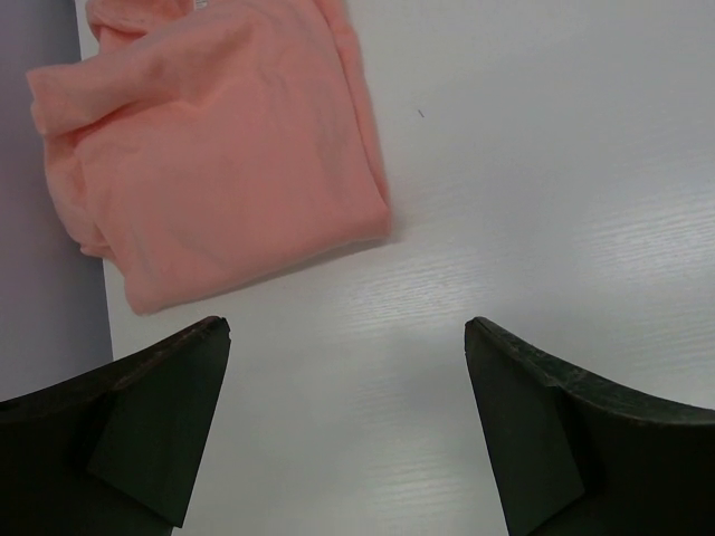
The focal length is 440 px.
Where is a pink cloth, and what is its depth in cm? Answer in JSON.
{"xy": [212, 150], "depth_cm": 29.6}
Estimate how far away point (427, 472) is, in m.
0.28
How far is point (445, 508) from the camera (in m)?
0.28
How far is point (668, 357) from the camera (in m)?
0.25
